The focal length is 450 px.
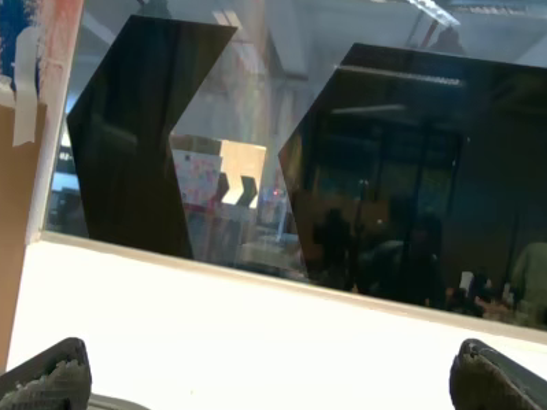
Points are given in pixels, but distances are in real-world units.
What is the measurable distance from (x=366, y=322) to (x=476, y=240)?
0.230 m

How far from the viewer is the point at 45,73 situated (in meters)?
0.768

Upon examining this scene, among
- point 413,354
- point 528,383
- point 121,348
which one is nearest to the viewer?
point 528,383

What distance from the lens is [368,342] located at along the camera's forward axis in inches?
28.59

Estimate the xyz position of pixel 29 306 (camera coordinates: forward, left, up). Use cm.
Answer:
(80.0, 44.5, -18.5)

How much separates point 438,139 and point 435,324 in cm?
30.6

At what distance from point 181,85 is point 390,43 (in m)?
0.372

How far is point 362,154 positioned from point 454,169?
154mm

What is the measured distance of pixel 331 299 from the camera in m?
0.749

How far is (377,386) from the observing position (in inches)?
28.37

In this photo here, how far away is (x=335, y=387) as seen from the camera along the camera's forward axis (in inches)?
28.69

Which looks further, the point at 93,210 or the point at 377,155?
the point at 93,210

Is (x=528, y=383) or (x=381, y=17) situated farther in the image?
(x=381, y=17)

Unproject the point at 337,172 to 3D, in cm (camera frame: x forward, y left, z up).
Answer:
(77.1, -11.1, 5.7)

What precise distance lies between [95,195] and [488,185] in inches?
27.47

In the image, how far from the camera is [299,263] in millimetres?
783

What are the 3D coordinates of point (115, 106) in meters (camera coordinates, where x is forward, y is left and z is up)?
(0.819, 0.292, 0.183)

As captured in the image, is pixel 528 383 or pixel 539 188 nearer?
pixel 528 383

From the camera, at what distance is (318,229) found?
77.7cm

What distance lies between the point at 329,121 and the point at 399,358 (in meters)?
0.410

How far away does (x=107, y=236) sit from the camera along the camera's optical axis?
828mm

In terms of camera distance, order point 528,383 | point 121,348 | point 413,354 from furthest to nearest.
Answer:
1. point 121,348
2. point 413,354
3. point 528,383

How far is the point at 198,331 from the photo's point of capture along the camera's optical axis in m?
0.761
